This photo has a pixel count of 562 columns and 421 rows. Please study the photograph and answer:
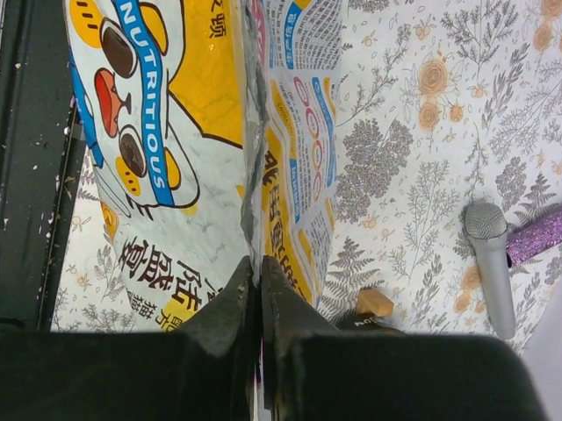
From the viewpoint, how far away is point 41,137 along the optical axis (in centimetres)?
32.3

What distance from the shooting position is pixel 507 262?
1.730 feet

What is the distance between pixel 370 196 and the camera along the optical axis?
0.455 metres

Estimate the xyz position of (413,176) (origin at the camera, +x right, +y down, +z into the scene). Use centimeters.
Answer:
(15.9, -4.1, 46.8)

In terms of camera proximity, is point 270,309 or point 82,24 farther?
point 82,24

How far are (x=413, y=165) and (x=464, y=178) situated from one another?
8.3cm

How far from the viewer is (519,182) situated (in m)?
0.531

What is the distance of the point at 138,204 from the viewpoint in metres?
0.191

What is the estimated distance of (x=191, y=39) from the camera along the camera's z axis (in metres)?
0.140

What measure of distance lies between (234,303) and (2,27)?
0.335m

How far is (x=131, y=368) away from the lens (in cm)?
3.1

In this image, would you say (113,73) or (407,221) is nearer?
(113,73)

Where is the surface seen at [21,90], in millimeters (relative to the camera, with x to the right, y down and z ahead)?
(-219, -101, 308)

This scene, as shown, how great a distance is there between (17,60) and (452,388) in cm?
38.2

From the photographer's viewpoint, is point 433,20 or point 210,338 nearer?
point 210,338

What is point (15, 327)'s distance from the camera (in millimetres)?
352

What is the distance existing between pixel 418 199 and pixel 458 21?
205 millimetres
